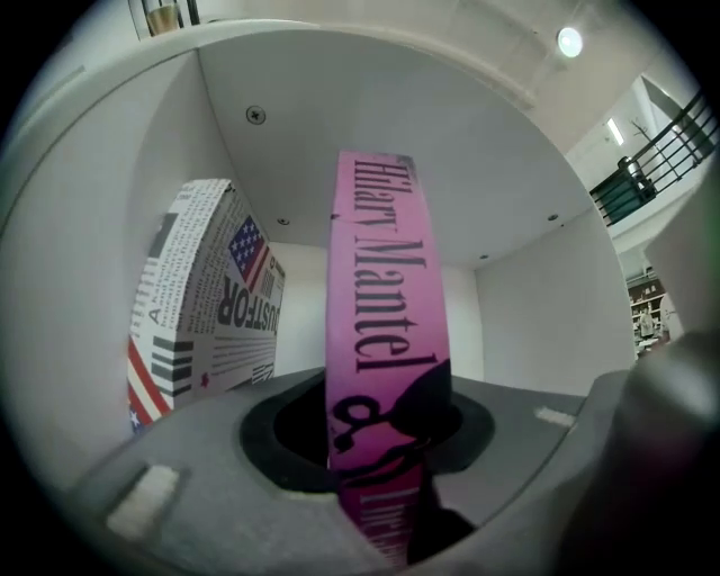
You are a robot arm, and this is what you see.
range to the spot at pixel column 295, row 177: 13 cm.
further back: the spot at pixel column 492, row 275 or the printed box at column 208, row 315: The spot at pixel column 492, row 275.
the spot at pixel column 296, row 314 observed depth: 23 cm.
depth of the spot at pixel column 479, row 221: 17 cm.
